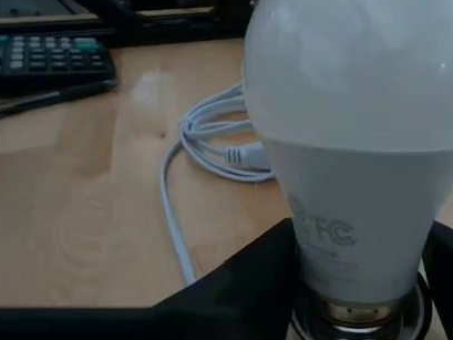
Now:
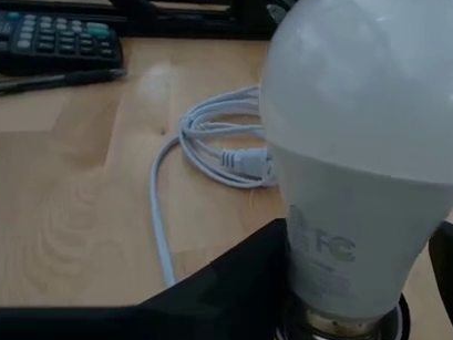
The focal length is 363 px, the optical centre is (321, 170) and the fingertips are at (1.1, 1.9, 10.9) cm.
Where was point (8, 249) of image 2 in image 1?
[28, 259]
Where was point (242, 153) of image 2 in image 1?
[247, 148]
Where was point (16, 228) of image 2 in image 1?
[33, 240]
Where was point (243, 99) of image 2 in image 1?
[237, 95]
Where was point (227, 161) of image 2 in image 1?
[234, 157]
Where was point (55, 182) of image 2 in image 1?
[65, 192]
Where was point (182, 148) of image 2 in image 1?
[186, 150]
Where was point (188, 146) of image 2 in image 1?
[192, 147]
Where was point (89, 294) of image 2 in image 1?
[111, 294]
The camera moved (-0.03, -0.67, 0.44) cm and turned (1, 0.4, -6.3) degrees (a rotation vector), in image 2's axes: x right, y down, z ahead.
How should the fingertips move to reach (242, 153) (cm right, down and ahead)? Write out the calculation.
Same point in image 1: (247, 148)
Lens distortion: small
With the camera's turn undone = (247, 148) rotated by (-1, -0.4, 6.3) degrees = (247, 146)
Shift in y = 146 - 153 = -7 px, too small to triangulate
Estimated depth ~ 25.7 cm
Right of the camera = (x - centre x) * depth / focal length = (242 - 321) * 25.7 / 363 = -5.6 cm
Down from the camera = (y - centre y) * depth / focal length = (153 - 170) * 25.7 / 363 = -1.2 cm
From the fingertips = (right, down, depth) - fingertips = (-5.6, -1.2, 25.7) - (1.1, 1.9, 10.9) = (-6.7, -3.1, 14.8) cm
Between the fingers? no
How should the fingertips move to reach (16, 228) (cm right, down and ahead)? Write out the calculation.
Same point in image 1: (33, 240)
Lens distortion: small, but the shift is too small to rely on once the turn is undone
Estimated depth ~ 20.0 cm
Right of the camera ~ -17.1 cm
Down from the camera ~ 3.3 cm
From the fingertips = (right, down, depth) - fingertips = (-17.1, 3.3, 20.0) - (1.1, 1.9, 10.9) = (-18.2, 1.4, 9.1) cm
Between the fingers? no
